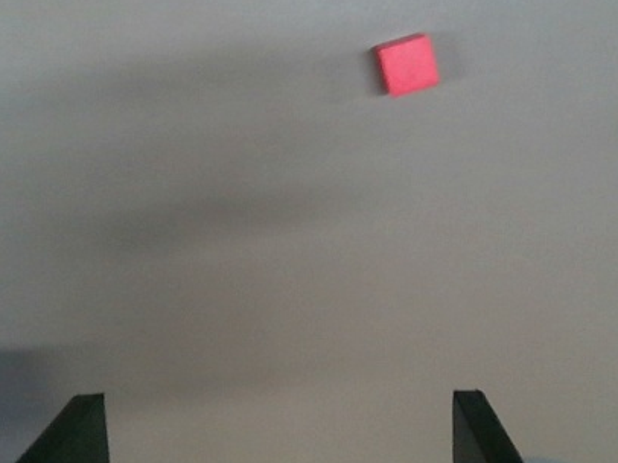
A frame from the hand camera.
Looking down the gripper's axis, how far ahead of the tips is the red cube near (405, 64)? 269 mm
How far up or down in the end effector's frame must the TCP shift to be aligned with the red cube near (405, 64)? 117 mm up
